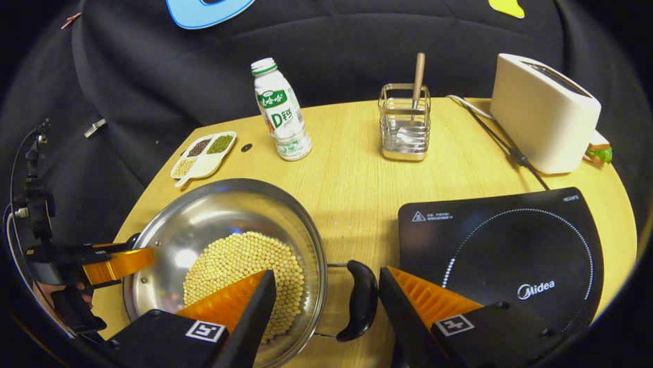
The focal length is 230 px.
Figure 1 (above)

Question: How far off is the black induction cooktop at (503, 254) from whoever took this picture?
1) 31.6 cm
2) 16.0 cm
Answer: 2

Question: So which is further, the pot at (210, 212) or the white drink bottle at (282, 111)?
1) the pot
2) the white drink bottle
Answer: 2

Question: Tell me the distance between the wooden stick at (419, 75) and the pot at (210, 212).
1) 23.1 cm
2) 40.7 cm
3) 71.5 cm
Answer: 2

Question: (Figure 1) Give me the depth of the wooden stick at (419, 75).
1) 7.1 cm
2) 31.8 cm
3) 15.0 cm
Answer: 2

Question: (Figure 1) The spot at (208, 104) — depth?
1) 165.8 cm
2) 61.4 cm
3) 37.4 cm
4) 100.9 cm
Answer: 2

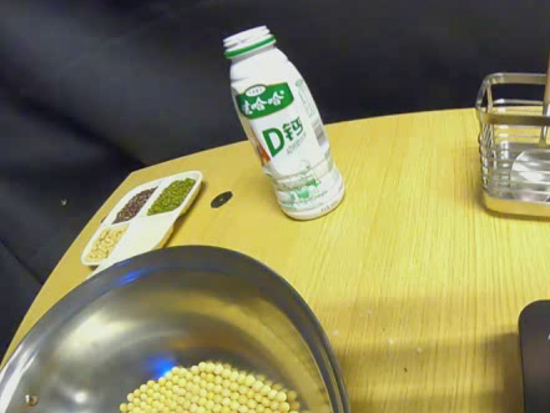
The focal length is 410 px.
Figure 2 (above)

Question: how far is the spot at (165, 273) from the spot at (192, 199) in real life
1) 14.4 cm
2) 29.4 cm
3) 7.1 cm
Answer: 2

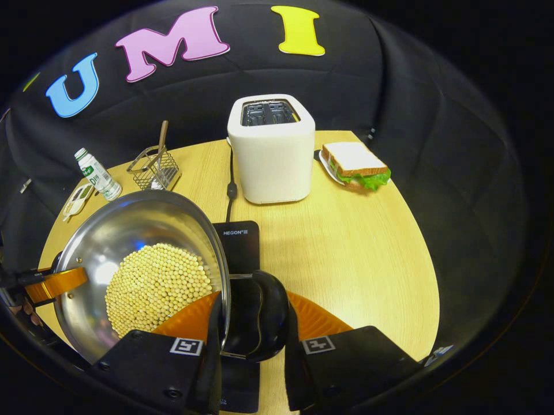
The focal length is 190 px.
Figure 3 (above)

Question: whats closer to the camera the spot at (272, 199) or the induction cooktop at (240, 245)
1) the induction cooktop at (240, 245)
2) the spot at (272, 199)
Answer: 1

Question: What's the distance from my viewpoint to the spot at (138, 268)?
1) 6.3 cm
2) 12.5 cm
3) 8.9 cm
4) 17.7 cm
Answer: 4

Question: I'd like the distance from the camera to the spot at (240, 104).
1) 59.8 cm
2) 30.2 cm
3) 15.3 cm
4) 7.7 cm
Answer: 2

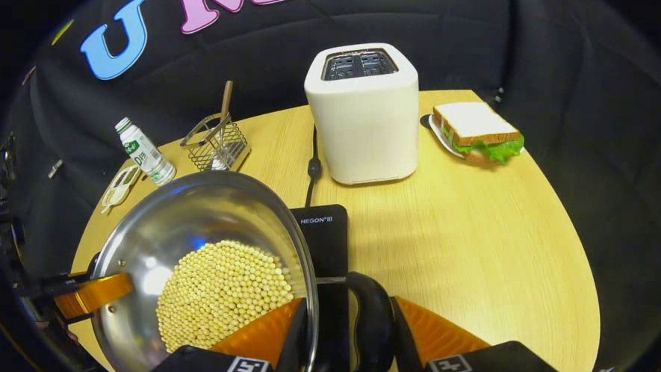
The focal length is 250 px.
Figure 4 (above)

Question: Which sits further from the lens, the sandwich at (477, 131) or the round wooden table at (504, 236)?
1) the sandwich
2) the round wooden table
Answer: 1

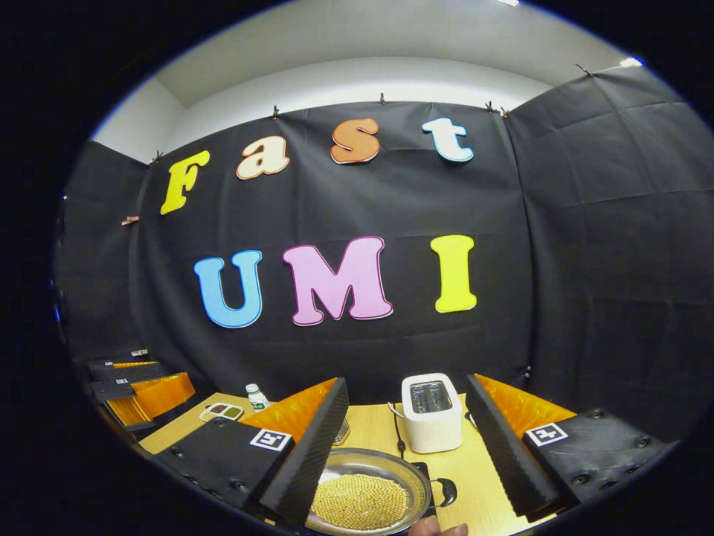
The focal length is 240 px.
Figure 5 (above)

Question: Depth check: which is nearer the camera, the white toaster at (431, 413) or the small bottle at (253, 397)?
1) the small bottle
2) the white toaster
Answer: 2

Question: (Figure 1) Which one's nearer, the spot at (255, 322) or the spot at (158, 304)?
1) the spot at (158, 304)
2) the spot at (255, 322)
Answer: 2

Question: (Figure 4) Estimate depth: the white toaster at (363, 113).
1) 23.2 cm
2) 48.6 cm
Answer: 1

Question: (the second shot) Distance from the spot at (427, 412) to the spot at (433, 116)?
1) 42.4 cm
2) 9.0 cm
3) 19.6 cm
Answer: 1

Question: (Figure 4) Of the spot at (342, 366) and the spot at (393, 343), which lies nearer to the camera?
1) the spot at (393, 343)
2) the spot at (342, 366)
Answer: 1

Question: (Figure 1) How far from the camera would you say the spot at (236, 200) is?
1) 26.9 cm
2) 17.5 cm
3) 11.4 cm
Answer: 1

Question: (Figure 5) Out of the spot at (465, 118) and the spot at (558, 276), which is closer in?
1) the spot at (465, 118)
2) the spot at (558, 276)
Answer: 2

